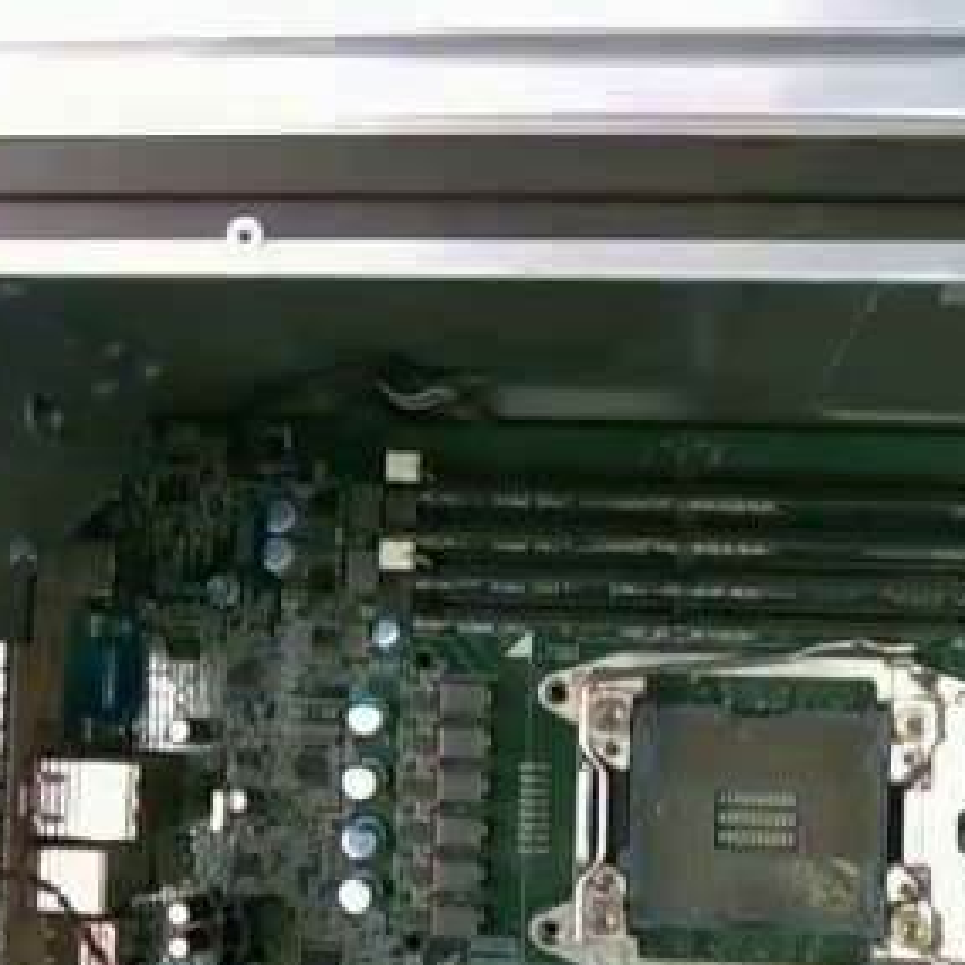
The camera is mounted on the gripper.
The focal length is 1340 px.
If the image is split into two equal columns numbered 0 and 1 from the left, which holds the chip seen at (x=760, y=810), column 1 or column 0?
Column 1.

If the chip seen at (x=760, y=810) gets towed away from the middle of the image, which side goes last, left or right?
Left.

